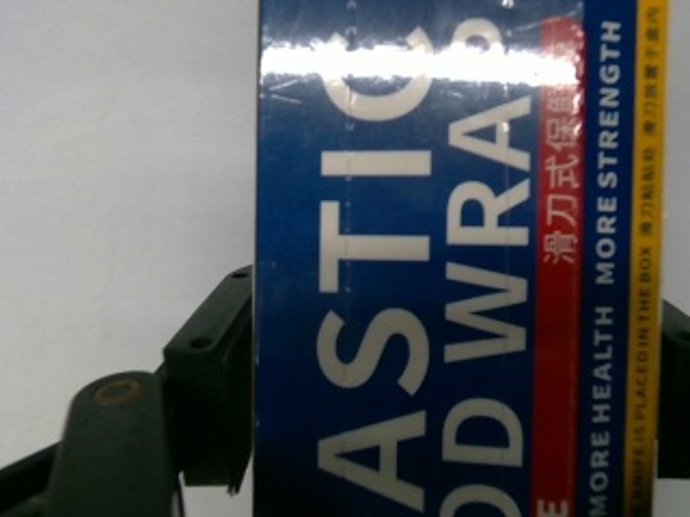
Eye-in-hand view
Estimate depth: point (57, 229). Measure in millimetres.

125

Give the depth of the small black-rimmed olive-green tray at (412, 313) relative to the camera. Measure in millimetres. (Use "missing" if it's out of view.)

missing

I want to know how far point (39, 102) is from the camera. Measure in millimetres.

125

